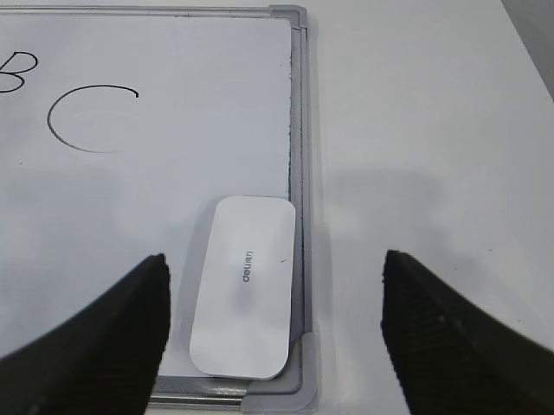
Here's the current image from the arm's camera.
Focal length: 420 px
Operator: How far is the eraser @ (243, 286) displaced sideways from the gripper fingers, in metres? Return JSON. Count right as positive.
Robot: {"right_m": -0.018}
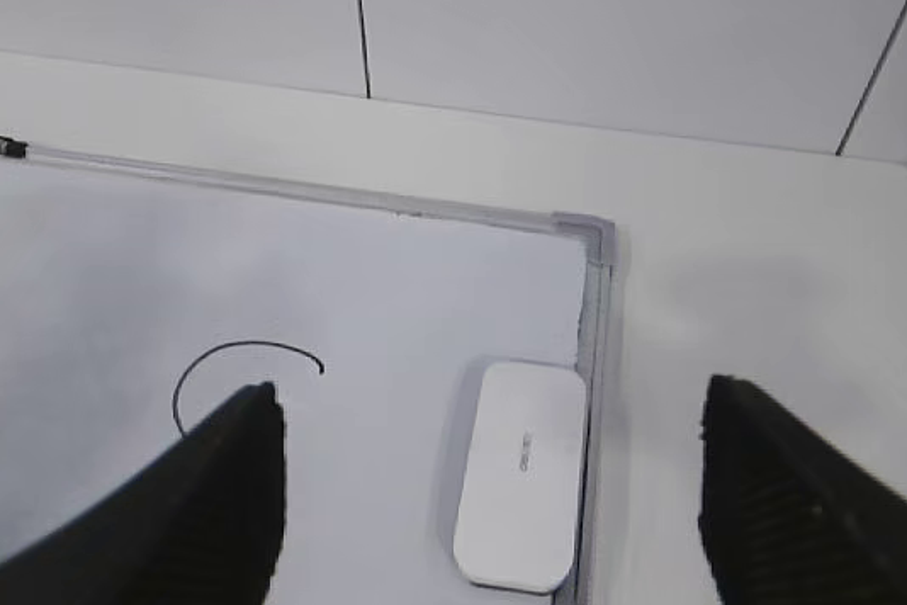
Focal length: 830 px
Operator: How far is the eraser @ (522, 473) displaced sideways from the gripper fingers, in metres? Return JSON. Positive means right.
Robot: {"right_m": 0.020}
